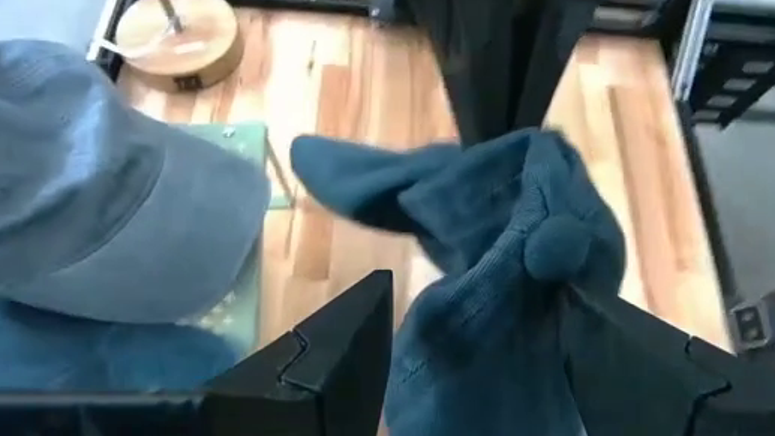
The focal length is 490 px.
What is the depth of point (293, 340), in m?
0.072
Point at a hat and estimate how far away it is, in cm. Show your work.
Pixel: (110, 209)
Opposite edges: (73, 315), (117, 93)
Size in pixels = √((117 − 73)² + (315 − 93)²) = 226 px
True size ≈ 14.9 cm
Distance = focal length × true size ÷ size in pixels = 490 × 14.9 ÷ 226 = 32.3 cm
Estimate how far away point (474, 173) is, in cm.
12.7
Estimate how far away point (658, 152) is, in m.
0.639
